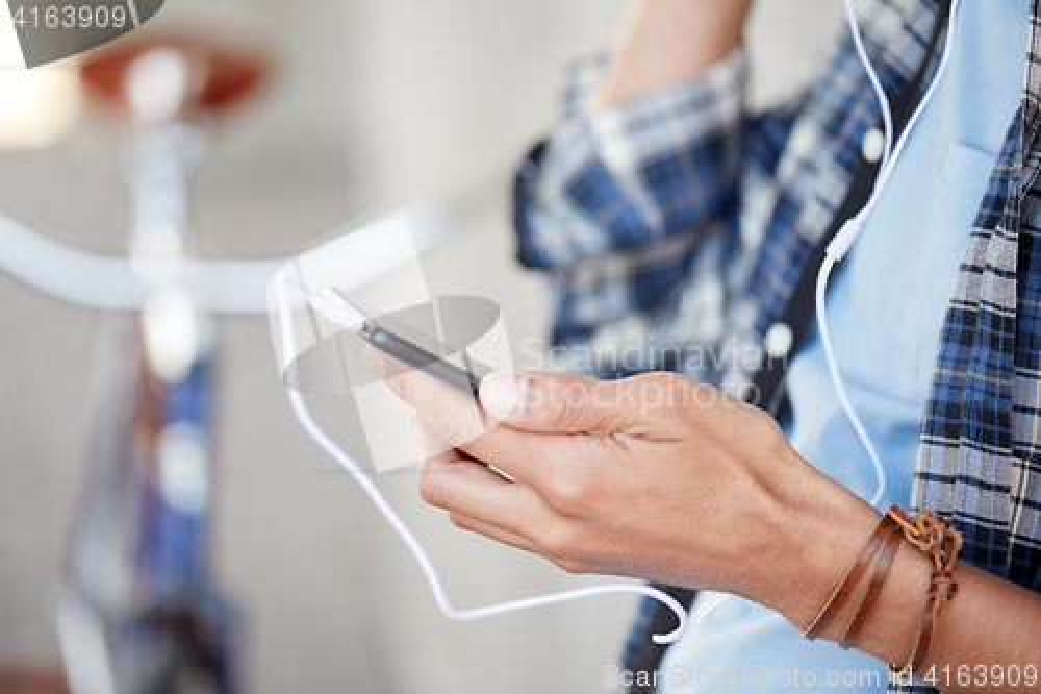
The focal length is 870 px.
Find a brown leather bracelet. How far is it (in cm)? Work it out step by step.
Pixel: (942, 572)
Opposite edges: (921, 667), (931, 511)
Apparent size = sqrt((931 - 921)^2 + (667 - 511)^2) = 156 px
Actual size: about 5.3 cm
Distance from the camera = focal length * actual size / apparent size = 870 * 5.3 / 156 = 29.6 cm
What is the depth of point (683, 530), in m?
0.293
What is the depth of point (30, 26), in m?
0.356
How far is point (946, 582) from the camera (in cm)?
29.2
